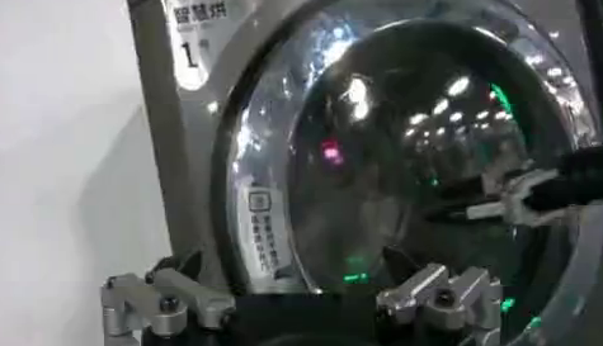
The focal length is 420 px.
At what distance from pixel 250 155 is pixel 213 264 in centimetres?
14.8

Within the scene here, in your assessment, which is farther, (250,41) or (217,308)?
(250,41)

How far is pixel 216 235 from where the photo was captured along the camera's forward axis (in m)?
0.527

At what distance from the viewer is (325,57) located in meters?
0.531

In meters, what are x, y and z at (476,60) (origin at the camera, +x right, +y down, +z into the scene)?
(0.241, -0.156, 0.586)

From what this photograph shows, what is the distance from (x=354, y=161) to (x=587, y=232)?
1.048 feet

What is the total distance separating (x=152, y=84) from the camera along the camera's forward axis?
52.8 centimetres

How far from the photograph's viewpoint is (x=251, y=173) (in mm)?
502

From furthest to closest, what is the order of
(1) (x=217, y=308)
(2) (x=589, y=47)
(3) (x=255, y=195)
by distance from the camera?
(2) (x=589, y=47) > (3) (x=255, y=195) > (1) (x=217, y=308)

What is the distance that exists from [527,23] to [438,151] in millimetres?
216

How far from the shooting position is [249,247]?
1.631ft

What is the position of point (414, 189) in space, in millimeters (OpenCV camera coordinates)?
(152, 22, 578)

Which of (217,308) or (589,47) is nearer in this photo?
(217,308)

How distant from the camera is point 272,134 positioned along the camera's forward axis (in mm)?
508

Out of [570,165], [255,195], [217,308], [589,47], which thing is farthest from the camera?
[589,47]

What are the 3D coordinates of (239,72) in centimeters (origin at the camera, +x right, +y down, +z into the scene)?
(-8.0, -12.9, 53.1)

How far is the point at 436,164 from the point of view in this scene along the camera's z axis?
0.584 meters

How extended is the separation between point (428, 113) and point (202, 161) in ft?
1.028

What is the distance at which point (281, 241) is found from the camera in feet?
1.651

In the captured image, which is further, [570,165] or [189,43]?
[189,43]

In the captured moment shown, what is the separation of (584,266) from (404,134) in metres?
0.289

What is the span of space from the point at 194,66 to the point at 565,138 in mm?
509

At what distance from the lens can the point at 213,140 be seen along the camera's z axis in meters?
0.524
